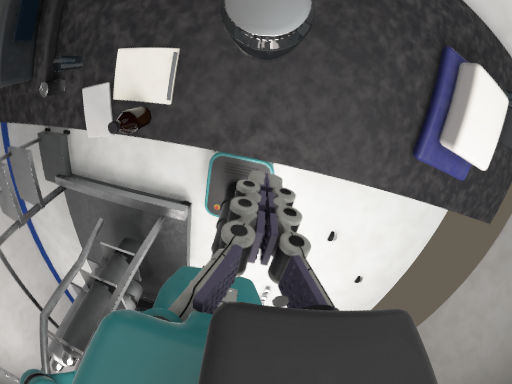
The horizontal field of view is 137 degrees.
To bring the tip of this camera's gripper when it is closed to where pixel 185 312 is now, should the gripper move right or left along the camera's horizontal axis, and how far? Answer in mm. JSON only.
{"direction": "left", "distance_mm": 28}

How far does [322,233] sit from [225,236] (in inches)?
83.15

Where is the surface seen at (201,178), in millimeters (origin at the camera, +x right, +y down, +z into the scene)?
(-471, -117, 1805)

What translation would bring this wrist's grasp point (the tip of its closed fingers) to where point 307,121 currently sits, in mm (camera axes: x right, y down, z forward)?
(167, -239, 526)

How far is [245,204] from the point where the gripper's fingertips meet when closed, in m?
0.041

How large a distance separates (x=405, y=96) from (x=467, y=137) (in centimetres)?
28.1

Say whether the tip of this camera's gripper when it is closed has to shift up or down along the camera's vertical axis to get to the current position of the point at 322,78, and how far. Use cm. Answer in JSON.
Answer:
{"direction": "up", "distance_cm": 37.0}

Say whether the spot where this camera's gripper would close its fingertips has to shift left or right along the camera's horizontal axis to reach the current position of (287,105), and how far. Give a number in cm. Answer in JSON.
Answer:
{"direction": "right", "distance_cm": 9.8}

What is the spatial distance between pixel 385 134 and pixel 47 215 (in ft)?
13.344

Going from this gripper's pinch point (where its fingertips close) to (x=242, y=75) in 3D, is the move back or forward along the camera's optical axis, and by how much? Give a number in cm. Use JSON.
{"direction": "forward", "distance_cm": 46.1}

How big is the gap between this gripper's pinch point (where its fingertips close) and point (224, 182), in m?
1.420

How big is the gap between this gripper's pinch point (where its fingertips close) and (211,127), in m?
0.612

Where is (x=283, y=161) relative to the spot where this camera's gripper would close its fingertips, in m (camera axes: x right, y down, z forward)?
(0.092, -0.111, 0.599)

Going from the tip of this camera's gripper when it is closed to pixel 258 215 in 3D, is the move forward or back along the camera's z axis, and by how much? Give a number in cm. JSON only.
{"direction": "back", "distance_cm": 4.3}

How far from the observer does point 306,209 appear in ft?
6.285

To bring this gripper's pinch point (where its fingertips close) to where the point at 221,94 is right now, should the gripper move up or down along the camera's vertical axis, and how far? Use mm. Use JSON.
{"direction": "up", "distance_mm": 321}

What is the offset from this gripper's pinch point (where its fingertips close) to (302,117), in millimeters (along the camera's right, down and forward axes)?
(149, -250, 520)

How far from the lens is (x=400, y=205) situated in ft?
6.102

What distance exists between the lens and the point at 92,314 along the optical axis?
1.052m

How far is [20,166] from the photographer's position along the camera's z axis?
3.705 ft
